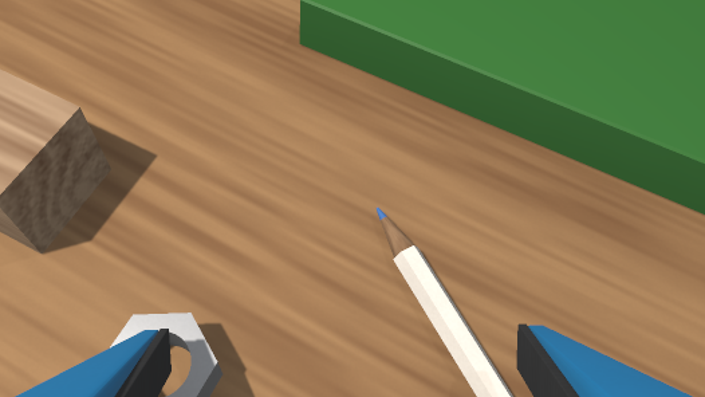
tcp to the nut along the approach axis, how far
0.5 cm.
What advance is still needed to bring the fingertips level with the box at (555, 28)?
7.6 cm.
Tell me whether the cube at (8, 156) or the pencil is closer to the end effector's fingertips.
The pencil.
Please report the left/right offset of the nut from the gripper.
3.5 cm left.
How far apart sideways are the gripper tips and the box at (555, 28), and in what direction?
7.1 cm right.
